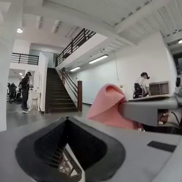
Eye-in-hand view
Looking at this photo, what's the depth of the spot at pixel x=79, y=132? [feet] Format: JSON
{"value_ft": 0.3}
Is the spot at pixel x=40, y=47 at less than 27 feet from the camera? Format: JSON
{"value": true}
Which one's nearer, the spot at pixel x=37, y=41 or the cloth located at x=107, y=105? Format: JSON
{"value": "cloth located at x=107, y=105"}
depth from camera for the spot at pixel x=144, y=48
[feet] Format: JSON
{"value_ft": 8.9}
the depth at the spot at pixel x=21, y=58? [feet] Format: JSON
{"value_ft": 15.5}
